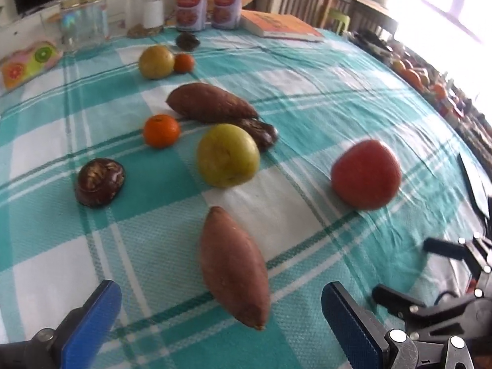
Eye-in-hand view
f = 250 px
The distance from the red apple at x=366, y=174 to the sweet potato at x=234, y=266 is 133 mm.
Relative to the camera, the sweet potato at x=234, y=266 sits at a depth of 132 mm.
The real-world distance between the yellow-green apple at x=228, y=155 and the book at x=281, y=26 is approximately 493 mm.
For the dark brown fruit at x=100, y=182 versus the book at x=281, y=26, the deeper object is the book.
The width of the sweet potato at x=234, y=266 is 37 mm.
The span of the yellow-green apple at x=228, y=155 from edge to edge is 48 mm.
